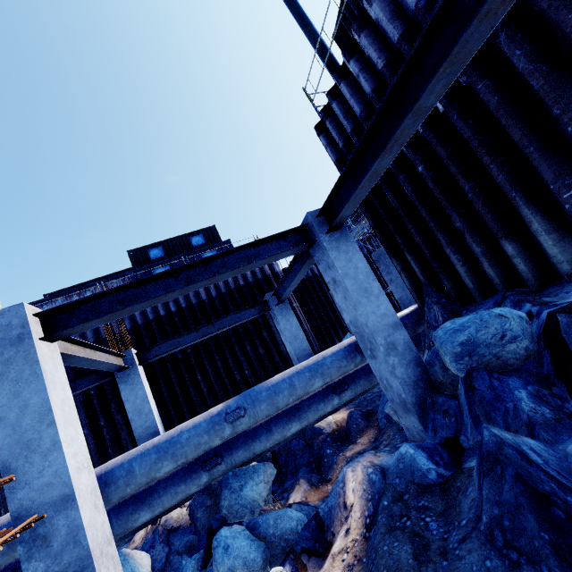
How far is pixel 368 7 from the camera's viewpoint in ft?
17.7

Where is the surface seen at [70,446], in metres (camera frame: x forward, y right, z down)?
(3.54, -2.67, 1.99)

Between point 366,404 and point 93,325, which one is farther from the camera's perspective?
point 366,404

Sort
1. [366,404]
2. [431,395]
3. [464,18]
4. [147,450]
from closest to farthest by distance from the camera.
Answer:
[464,18], [431,395], [147,450], [366,404]

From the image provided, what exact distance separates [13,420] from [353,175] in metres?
5.32

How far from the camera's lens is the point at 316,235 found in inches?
204

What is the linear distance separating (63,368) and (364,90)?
768cm

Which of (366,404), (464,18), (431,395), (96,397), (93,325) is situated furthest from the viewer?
(96,397)

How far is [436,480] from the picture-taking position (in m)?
3.18

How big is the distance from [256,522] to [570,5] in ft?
26.1

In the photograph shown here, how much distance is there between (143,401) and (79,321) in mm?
4899

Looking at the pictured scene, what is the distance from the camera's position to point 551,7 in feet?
10.9

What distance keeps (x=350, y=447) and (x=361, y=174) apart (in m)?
6.03

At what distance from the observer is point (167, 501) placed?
5.52 meters

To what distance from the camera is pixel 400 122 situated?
316 centimetres

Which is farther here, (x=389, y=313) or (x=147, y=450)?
(x=147, y=450)

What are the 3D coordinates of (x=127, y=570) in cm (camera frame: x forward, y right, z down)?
(497, -276, 495)

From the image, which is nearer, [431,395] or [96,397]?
[431,395]

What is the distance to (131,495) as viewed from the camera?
18.0ft

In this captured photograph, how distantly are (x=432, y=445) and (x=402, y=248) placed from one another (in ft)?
14.2

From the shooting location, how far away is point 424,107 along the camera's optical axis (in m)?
2.89

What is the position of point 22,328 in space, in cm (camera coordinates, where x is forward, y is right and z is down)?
(369, -340, 55)

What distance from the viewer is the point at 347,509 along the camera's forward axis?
13.8 ft
